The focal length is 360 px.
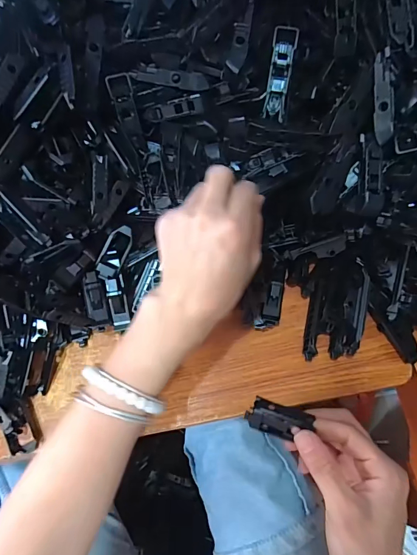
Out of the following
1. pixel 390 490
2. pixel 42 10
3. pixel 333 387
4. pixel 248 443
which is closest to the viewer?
pixel 390 490

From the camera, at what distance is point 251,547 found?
0.38 m

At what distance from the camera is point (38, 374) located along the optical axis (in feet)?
1.08

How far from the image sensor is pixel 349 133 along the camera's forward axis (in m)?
0.30

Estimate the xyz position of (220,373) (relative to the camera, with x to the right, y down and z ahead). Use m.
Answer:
(0.012, 0.089, 0.337)

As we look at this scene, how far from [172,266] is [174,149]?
131mm

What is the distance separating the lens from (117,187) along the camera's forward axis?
30.7cm

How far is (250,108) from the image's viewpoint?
32.8 cm

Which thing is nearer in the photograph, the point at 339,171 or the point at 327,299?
the point at 339,171

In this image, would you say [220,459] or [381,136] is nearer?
[381,136]

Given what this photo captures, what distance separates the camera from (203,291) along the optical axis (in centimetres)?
24.9

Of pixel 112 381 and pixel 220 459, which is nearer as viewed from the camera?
pixel 112 381

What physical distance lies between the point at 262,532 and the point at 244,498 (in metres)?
0.04

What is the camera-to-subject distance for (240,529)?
391 mm

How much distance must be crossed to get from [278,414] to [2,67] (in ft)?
1.03

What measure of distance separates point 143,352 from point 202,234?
0.09 metres

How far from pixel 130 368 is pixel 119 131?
200mm

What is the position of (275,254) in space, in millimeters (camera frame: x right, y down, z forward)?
(65, -22, 354)

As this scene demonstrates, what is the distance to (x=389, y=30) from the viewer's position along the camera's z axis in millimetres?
284

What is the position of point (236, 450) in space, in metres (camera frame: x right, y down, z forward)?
(0.032, 0.196, 0.413)

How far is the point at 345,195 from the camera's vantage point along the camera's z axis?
1.050 feet

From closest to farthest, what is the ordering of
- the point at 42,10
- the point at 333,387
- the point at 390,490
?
the point at 390,490, the point at 42,10, the point at 333,387

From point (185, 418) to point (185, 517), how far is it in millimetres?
415
